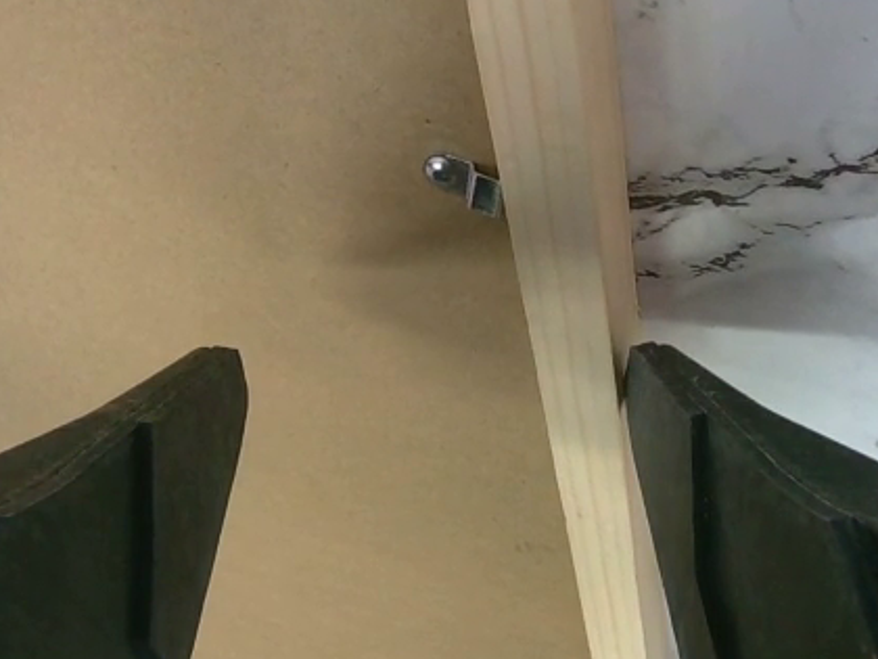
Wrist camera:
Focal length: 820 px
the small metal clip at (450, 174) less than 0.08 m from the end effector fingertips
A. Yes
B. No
A.
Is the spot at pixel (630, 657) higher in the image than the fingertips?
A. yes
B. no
B.
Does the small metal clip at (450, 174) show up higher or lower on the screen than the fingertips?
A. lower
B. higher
B.
